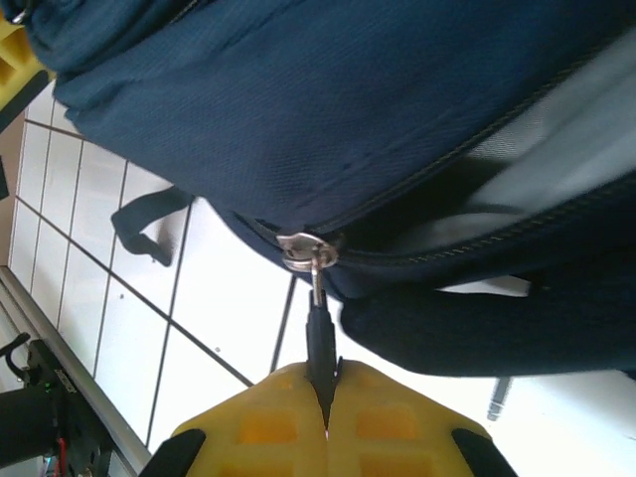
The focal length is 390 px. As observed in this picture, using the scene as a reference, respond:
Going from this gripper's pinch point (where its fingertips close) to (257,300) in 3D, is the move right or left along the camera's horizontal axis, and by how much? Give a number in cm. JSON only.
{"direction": "left", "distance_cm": 3.4}

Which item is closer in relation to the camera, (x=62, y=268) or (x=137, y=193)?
(x=137, y=193)

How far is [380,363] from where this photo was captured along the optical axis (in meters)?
0.158

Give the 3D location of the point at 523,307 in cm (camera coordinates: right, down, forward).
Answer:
(5.1, 1.6, 9.6)

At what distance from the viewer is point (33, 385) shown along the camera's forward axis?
39.3 centimetres

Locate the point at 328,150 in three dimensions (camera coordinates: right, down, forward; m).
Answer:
(0.002, -0.018, 0.076)

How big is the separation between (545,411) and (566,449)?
0.011 meters

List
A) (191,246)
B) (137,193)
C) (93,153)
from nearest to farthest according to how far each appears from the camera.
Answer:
(191,246), (137,193), (93,153)

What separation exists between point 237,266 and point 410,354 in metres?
0.134

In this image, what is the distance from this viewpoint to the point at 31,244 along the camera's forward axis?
0.470m

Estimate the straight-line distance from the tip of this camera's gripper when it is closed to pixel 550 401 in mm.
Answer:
77

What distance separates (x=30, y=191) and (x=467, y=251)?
55.4 centimetres

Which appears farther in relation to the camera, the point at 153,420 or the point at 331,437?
the point at 153,420

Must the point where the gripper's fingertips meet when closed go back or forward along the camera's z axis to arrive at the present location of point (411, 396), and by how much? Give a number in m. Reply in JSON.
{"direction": "back", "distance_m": 0.021}

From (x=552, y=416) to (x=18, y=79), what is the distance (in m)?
0.215

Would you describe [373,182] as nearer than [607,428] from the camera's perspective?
Yes

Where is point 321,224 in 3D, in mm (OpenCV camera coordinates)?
(1, -4, 88)

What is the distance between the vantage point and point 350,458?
0.055 metres

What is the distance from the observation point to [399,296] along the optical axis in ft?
0.356

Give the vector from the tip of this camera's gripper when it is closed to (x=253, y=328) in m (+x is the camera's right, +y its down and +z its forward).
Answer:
(-0.036, 0.011, 0.116)

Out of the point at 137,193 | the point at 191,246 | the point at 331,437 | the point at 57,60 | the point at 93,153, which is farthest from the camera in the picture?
the point at 93,153

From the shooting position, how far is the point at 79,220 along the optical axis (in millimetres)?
372

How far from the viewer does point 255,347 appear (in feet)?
0.679

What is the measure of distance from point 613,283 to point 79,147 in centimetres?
42.7

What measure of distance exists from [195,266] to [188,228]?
0.026 meters

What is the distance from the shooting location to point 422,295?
4.22 inches

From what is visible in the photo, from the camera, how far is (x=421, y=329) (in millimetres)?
104
